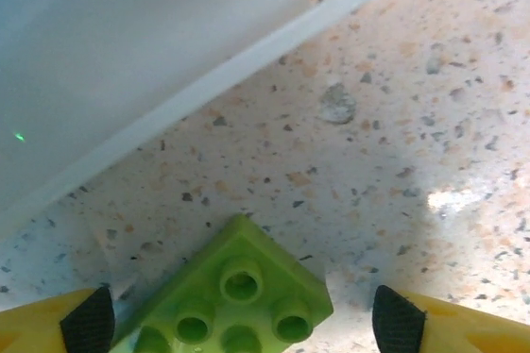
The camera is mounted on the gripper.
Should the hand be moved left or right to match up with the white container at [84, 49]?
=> left
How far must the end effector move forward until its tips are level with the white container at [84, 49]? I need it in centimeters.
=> 0.7cm
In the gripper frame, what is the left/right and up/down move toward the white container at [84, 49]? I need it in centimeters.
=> 3.2cm left and 6.2cm up
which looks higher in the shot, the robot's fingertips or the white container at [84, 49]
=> the white container at [84, 49]
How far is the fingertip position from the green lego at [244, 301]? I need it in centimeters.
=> 1.2cm
